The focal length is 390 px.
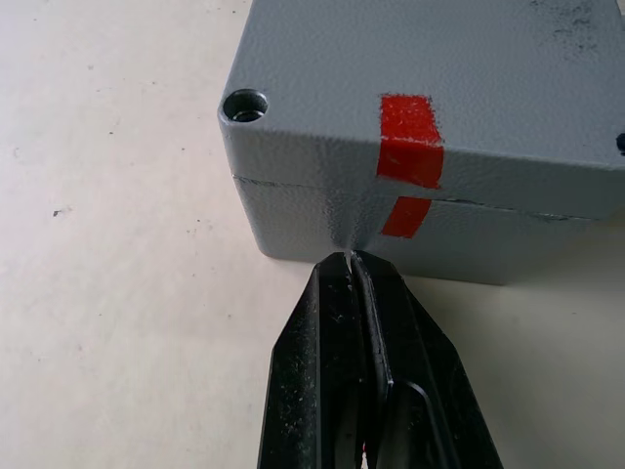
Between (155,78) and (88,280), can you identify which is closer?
(88,280)

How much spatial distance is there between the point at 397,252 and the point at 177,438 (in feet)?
0.236

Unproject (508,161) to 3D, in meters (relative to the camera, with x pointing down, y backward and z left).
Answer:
(-0.012, -0.064, -0.033)

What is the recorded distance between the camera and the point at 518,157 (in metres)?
0.063

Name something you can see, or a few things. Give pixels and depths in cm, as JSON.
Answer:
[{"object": "box", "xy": [439, 127], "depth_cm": 6.5}, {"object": "lid", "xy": [460, 69], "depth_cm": 7.3}]

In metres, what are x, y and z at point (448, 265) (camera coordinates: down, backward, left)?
(0.008, -0.099, -0.035)

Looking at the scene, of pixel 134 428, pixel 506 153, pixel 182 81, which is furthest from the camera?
pixel 182 81

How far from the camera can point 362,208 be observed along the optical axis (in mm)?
81

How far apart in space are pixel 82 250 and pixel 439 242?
104 millimetres

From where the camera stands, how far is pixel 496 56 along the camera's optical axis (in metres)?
0.075

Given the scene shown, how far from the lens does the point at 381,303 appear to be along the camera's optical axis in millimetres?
71

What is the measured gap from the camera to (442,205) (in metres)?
0.077

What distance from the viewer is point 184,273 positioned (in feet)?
0.372

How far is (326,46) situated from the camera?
0.246 ft

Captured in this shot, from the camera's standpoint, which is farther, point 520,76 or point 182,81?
point 182,81

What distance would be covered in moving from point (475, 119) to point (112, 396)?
4.21 inches

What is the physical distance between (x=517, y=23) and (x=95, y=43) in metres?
0.156

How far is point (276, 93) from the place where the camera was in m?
0.070
